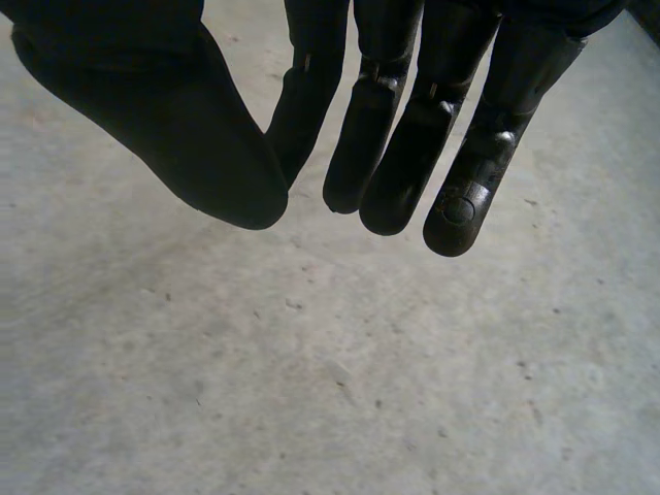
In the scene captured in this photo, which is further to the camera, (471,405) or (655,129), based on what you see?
(655,129)

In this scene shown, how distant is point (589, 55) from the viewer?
0.978m

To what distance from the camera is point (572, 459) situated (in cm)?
64.4

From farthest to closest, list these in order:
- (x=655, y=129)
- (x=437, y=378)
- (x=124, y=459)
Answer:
(x=655, y=129), (x=437, y=378), (x=124, y=459)

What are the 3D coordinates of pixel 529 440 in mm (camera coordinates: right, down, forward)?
(320, 310, 634)

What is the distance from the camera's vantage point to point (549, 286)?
0.734 meters

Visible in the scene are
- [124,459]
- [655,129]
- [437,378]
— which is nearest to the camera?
[124,459]

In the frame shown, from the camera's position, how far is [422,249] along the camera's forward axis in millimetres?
688

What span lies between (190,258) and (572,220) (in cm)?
72.1

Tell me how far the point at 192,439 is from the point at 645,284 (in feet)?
2.857

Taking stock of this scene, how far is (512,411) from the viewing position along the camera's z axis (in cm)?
64.1

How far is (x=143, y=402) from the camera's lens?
0.513 m

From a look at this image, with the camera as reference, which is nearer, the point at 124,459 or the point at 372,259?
the point at 124,459

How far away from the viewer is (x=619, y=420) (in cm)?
68.8

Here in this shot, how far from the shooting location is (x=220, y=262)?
0.593 m

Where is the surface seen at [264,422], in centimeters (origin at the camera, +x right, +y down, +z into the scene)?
(-8.3, 23.9, 54.3)

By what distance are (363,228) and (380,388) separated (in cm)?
25.0

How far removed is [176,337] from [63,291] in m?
0.158

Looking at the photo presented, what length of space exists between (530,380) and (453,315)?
0.556 ft

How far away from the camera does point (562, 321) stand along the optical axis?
72.0cm

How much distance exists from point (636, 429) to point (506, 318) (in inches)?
11.67

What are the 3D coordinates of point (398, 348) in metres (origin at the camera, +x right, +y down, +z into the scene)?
(0.111, 0.159, 0.624)
